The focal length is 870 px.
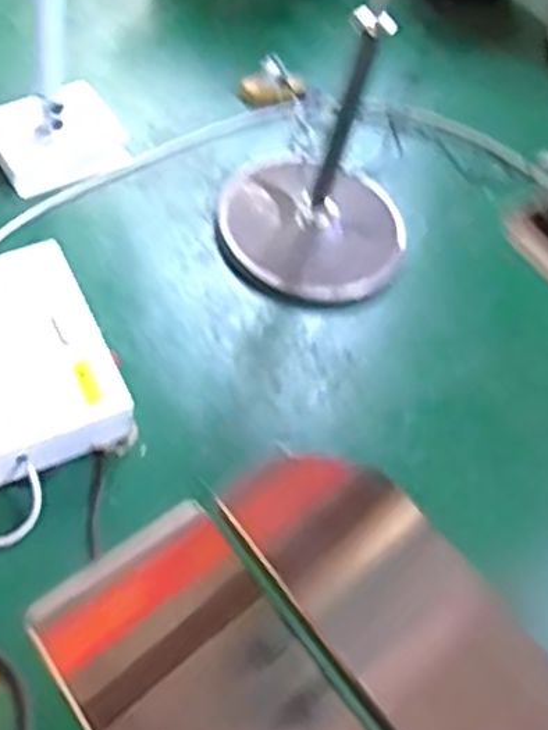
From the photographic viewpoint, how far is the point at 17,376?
4.909 feet

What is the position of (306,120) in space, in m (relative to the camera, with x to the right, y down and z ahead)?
(0.082, -0.619, 2.157)

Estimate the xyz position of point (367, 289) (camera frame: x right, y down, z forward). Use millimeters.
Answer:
(194, -168, 1898)

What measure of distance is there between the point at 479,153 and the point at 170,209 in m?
0.809

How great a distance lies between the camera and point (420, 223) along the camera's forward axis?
1956 mm

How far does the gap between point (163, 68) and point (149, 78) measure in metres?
0.056

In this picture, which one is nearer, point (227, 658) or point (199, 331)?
point (199, 331)

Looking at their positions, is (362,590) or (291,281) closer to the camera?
(291,281)

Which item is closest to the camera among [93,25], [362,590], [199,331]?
[199,331]

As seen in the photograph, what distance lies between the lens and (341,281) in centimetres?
190.3

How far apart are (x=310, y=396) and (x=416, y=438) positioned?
0.727 feet

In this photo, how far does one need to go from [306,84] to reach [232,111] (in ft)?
0.764

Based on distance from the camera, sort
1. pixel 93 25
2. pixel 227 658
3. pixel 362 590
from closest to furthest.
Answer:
1. pixel 93 25
2. pixel 227 658
3. pixel 362 590

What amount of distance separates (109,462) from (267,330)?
17.91 inches

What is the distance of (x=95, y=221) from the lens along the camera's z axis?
187.2 centimetres

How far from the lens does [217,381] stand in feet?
5.932

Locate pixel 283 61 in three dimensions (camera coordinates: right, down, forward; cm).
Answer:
(2.6, -80.5, 223.9)

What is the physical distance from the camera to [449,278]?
1.875 meters

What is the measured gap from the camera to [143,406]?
5.706 ft

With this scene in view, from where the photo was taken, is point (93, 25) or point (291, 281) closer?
point (291, 281)

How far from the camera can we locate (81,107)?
76.05 inches

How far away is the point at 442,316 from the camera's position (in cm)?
187.9

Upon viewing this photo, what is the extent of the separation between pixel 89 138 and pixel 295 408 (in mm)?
771
